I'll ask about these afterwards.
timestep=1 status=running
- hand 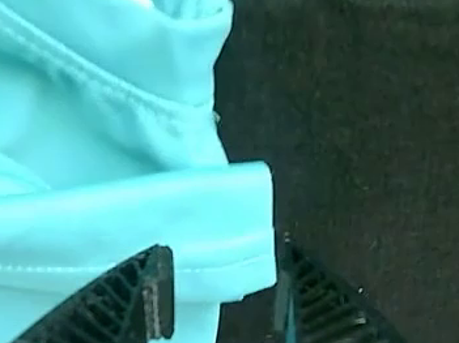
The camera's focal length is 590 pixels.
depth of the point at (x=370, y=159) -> roughly 17.5cm
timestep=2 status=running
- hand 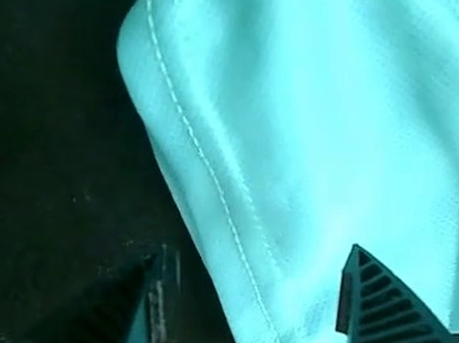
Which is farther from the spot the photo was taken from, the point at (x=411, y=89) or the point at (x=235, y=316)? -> the point at (x=235, y=316)
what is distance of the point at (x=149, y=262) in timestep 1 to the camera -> roughly 12.4cm
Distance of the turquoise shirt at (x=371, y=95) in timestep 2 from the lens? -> roughly 13.4cm
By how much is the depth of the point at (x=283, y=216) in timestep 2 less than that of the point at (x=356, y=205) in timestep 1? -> 3.8cm
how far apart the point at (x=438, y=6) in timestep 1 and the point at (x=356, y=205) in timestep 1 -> roughly 6.1cm
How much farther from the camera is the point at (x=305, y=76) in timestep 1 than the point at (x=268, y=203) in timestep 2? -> 2.9cm
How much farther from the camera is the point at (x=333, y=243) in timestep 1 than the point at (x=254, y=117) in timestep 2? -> 5.3cm
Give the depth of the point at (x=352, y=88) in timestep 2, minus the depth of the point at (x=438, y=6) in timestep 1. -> -3.4cm
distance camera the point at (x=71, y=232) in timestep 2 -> roughly 15.3cm
